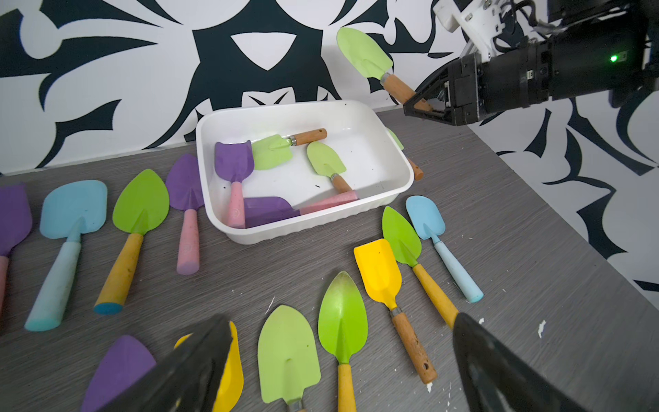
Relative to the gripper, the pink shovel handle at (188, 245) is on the left.
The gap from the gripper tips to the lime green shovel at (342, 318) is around 26.2 cm.
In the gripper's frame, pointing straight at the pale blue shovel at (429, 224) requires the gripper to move down.
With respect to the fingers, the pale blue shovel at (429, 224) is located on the right.
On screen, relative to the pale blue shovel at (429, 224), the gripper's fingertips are lower.
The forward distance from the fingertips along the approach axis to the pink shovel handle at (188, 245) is 19.4 cm.
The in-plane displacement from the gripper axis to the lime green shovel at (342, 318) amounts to 0.8 cm to the right and 20.7 cm down.
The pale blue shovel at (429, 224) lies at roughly 45.9 cm from the camera.
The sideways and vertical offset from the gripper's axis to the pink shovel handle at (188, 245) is 20.4 cm to the left and 11.0 cm down.
